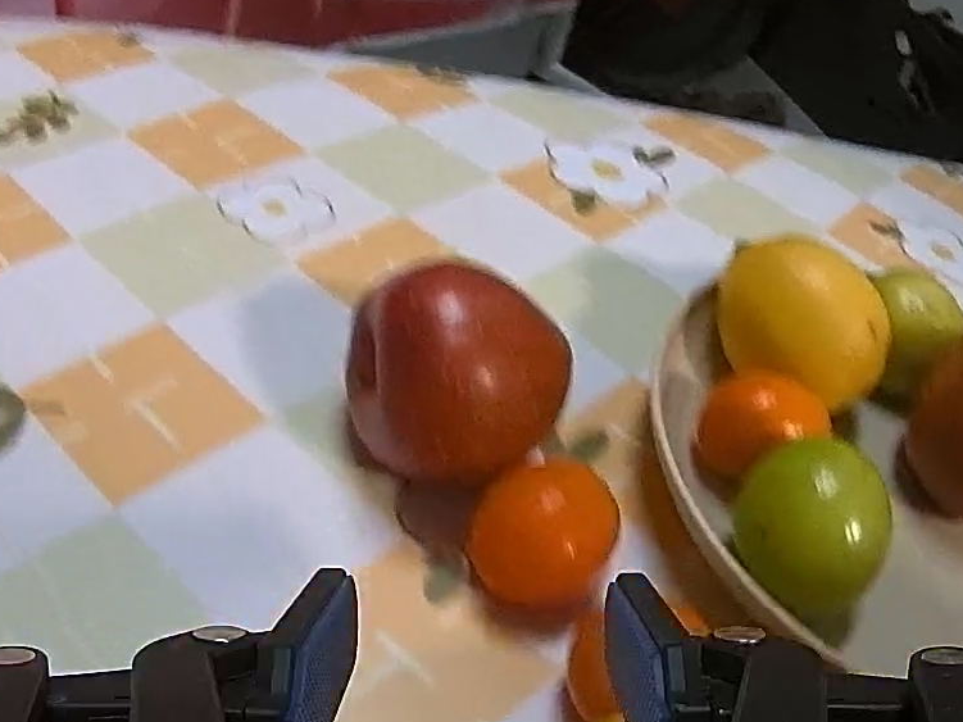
**Which side of the red apple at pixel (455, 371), right or left in the camera view, faces away from the yellow fruit at pixel (798, 307)?**
left

**Which direction should a lid resting on the yellow fruit at pixel (798, 307) be shifted in the image to cover the red apple instead, right or left?**
left

